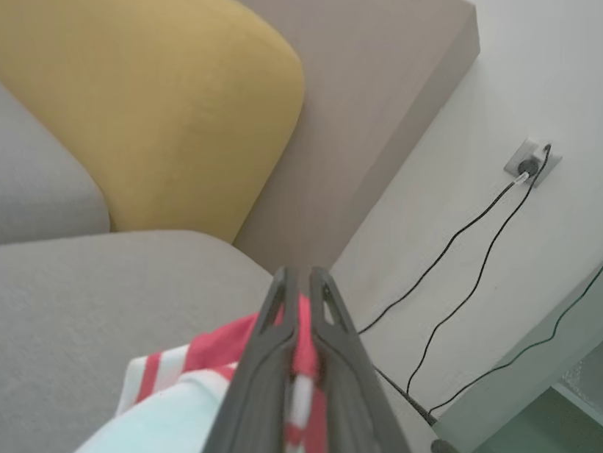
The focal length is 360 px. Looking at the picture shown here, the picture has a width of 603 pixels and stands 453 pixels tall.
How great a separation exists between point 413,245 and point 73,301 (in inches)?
32.04

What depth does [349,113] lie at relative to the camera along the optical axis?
0.73 meters

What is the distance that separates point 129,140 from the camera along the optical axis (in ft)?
1.92

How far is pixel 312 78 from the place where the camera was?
756 millimetres

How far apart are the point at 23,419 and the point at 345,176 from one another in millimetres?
641

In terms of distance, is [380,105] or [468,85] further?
[468,85]

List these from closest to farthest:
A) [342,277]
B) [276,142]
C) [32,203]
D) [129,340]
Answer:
[129,340] < [32,203] < [276,142] < [342,277]

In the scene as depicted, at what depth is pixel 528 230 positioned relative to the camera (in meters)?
0.85

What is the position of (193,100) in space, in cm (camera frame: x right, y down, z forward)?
(-16.7, -19.5, 56.8)

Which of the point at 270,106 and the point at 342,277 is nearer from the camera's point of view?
the point at 270,106

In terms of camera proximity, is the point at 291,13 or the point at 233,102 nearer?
the point at 233,102

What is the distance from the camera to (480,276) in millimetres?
908

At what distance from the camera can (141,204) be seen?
613 mm

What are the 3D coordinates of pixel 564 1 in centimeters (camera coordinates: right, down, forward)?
(56.6, -48.5, 77.6)

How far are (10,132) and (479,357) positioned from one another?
1130mm

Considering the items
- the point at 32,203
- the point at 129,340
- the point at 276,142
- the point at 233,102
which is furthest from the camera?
the point at 276,142

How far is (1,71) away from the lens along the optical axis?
703mm

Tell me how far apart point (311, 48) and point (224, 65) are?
9.66 inches

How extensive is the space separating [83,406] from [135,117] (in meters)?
0.46

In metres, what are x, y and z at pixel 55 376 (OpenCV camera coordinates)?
(-0.187, 0.114, 0.261)

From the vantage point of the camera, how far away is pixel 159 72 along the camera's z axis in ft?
1.83

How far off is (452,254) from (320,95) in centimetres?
52.4

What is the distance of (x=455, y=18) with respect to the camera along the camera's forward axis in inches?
25.24
